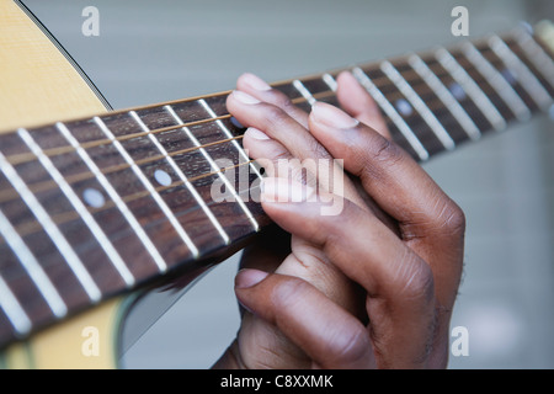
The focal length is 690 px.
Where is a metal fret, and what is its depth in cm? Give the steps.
Pixel: (79, 208)
Edges: (21, 128), (133, 283)
Size in the image = sqrt((133 - 21)**2 + (283 - 128)**2) = 191 px
Real size ~ 5.2 cm
Depth = focal length * real size / size in the image = 690 * 5.2 / 191 = 18.8 cm
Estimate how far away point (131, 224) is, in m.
0.194
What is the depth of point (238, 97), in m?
0.238
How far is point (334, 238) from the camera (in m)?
0.210
